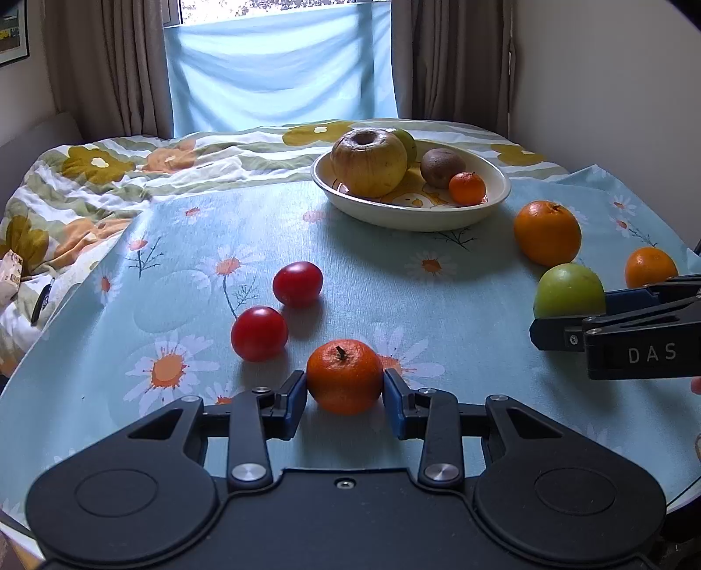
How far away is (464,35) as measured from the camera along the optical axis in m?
1.02

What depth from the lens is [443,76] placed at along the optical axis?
118.8cm

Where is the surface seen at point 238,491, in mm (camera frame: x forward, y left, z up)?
(56, 22, -38)

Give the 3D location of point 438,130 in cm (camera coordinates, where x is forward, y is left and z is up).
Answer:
(109.3, -35.7, 66.9)

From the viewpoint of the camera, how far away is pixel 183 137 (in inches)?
44.86

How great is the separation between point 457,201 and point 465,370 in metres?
0.18

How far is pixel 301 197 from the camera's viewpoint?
1.095 ft

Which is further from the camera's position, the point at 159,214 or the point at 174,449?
the point at 159,214

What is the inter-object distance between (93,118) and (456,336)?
181.4 cm

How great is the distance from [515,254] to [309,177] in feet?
2.17

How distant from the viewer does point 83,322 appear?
196 mm

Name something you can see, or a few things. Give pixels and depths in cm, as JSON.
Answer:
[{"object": "cream bowl", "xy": [412, 219], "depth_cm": 24.5}, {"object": "large yellow apple", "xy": [368, 162], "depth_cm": 26.9}, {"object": "kiwi", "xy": [443, 167], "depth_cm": 30.3}, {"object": "small mandarin", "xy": [467, 189], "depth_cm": 28.1}]

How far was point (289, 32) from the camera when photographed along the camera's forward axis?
112.0 cm

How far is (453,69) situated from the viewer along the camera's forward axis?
116.5cm

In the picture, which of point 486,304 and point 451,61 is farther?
point 451,61

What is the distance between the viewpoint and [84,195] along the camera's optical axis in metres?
0.78

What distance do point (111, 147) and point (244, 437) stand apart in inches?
60.19

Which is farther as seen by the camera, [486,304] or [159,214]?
[159,214]
